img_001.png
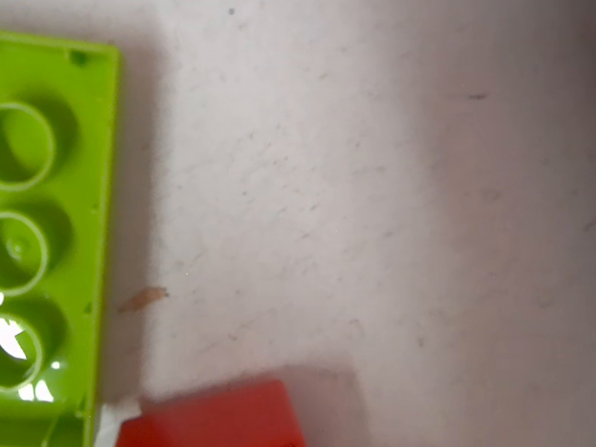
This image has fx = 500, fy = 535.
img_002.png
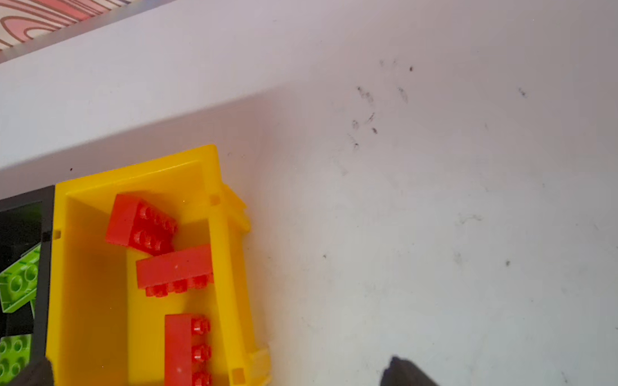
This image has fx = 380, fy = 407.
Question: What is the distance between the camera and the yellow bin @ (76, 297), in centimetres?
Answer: 22.1 centimetres

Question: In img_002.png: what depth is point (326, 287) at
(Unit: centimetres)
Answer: 27.8 centimetres

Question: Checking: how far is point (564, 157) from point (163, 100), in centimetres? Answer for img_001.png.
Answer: 7.7 centimetres

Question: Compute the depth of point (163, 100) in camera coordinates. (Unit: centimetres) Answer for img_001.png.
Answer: 8.9 centimetres

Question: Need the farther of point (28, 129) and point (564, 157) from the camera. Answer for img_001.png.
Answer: point (564, 157)

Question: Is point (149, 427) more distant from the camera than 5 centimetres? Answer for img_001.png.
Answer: yes

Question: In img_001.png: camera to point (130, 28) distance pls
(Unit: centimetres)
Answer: 8.6 centimetres

